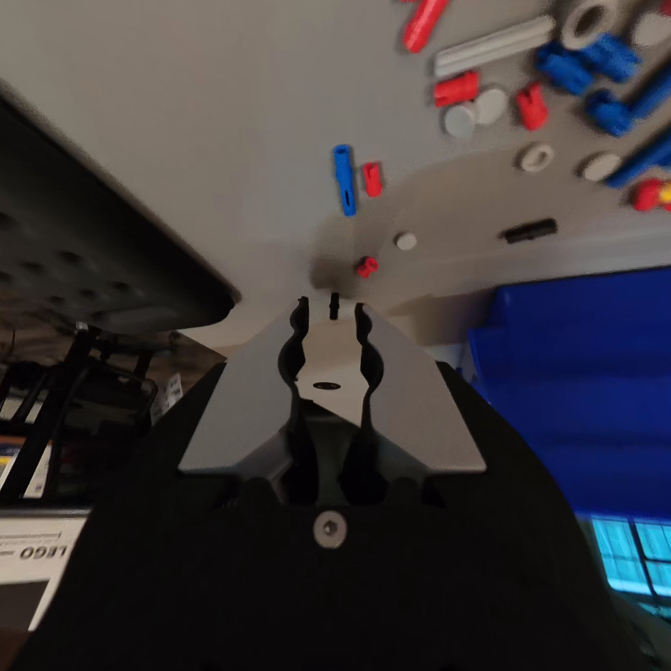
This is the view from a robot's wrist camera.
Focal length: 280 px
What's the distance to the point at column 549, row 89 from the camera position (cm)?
Somewhere near 7.2 cm.
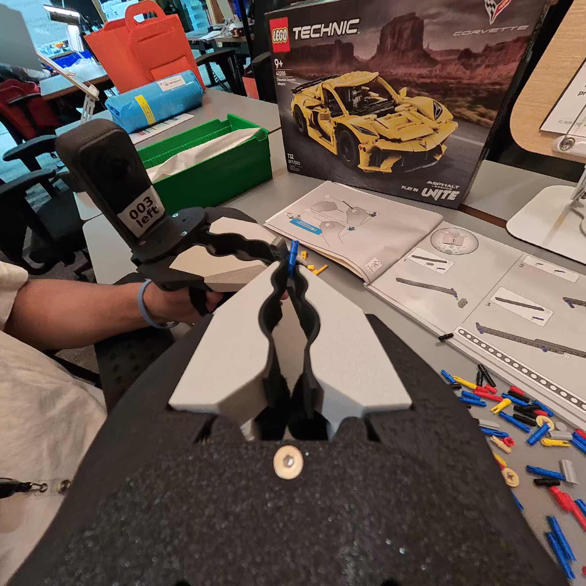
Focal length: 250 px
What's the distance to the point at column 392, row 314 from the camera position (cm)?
Somewhere near 32.8 cm.
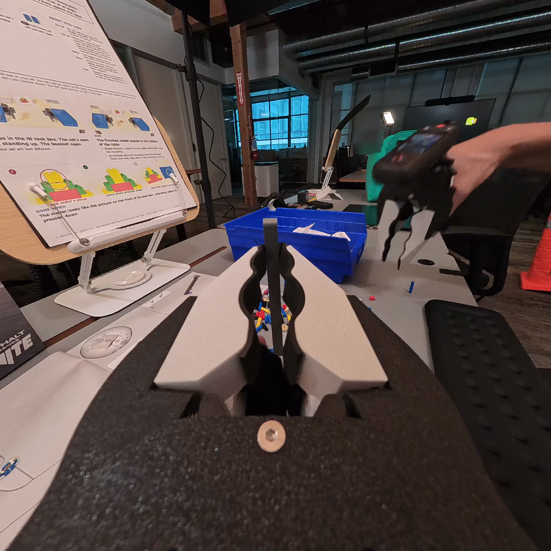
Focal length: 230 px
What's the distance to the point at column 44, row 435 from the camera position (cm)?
Somewhere near 21.8 cm.
